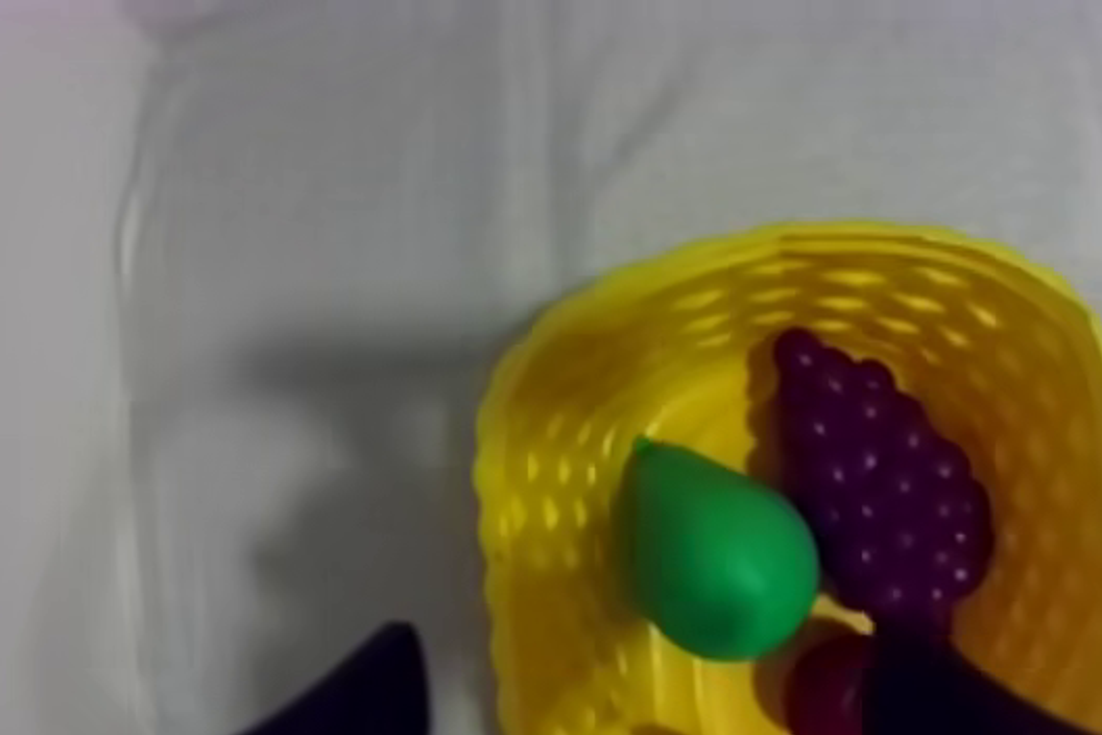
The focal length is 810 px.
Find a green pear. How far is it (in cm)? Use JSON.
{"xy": [716, 554], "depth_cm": 27.2}
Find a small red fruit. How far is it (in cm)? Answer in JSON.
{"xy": [829, 700], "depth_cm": 29.1}
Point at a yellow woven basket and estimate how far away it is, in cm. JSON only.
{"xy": [554, 418], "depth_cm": 26.6}
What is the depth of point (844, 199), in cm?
34.0
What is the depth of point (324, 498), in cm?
36.7
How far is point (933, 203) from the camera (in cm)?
33.3
